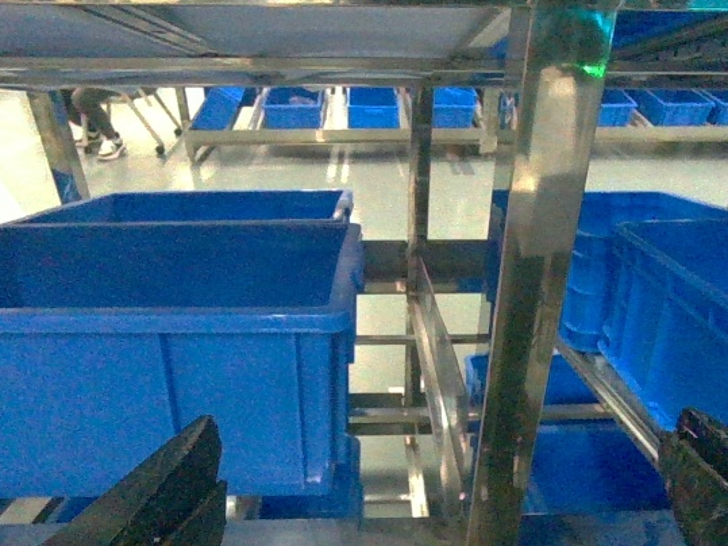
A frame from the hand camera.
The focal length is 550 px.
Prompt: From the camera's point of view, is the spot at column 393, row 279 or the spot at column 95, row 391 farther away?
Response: The spot at column 393, row 279 sits farther back.

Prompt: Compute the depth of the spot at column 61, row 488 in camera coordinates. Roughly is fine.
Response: Close to 47 cm.

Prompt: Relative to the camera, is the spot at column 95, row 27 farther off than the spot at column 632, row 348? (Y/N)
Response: N.

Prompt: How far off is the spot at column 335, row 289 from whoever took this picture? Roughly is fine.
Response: Depth: 45 cm.

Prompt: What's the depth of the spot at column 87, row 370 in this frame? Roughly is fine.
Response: Maybe 42 cm.

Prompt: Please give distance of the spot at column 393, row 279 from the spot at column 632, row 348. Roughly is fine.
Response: Straight line: 57 cm.

